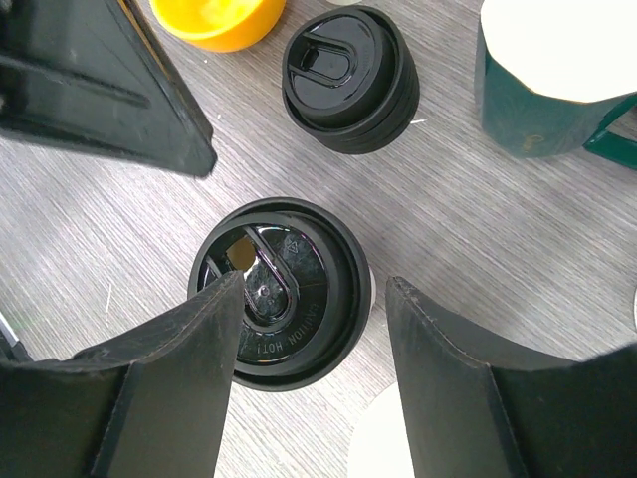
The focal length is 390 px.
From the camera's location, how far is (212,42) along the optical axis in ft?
0.926

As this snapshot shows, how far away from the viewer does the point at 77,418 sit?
53 millimetres

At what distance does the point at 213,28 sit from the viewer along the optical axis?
12.57 inches

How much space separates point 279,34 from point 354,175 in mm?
142

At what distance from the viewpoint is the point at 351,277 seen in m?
0.173

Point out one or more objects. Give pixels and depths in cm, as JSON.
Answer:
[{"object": "dark teal mug", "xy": [542, 90], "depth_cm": 15.4}, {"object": "black lid", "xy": [284, 300], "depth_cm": 16.8}]

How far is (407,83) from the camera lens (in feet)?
0.817

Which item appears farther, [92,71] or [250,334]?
[250,334]

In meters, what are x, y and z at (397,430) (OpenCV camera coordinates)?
(0.031, 0.077, 0.155)

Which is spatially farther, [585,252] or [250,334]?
[585,252]

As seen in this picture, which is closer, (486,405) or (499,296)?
(486,405)

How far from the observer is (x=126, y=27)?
5.29 inches

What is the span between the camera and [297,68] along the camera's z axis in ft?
0.844

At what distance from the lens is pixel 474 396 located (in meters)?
0.066

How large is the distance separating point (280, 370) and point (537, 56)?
0.545 feet

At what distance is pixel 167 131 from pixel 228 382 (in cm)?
9.9

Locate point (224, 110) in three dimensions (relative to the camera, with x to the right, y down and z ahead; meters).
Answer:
(-0.082, -0.110, 0.332)

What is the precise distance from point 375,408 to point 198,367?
3.59 inches
